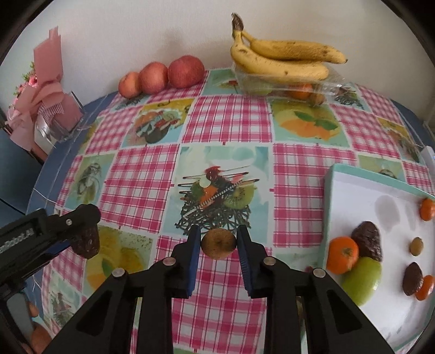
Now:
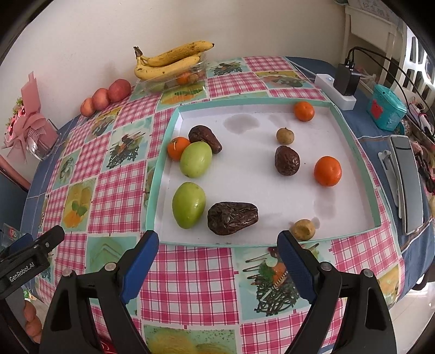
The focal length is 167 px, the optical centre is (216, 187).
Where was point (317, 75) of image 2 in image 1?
[426, 147]
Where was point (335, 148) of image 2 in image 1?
out of view
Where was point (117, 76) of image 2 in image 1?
[184, 50]
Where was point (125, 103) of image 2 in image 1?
[197, 94]
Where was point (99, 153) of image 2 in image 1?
[155, 185]
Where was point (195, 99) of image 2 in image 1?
[336, 143]
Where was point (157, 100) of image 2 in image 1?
[268, 115]
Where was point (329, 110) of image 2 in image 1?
out of view
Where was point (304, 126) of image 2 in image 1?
[422, 226]
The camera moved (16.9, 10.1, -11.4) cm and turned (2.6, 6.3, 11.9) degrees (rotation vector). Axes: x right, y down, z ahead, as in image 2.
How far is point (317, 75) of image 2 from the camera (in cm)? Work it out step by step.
Same point in image 1: (426, 147)
Lens distortion: too large to triangulate
Depth by eye ~ 28.0 cm
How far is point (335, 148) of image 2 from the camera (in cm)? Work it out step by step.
Same point in image 1: out of view, so can't triangulate
Depth by eye ~ 21.1 cm
